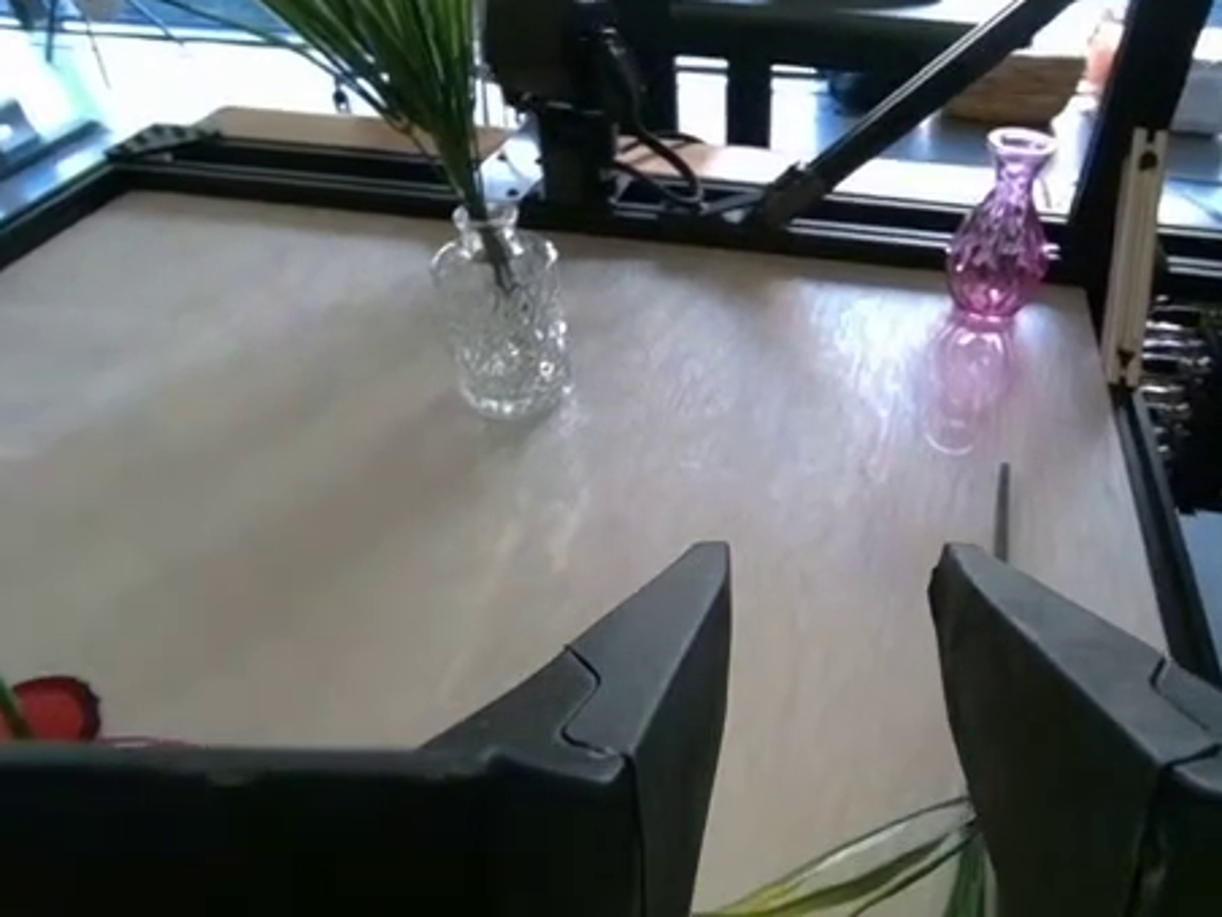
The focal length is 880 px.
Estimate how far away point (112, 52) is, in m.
3.28
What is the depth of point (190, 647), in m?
0.36
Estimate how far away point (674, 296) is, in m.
0.58
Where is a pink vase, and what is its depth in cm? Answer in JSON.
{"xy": [1001, 228], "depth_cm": 53.0}
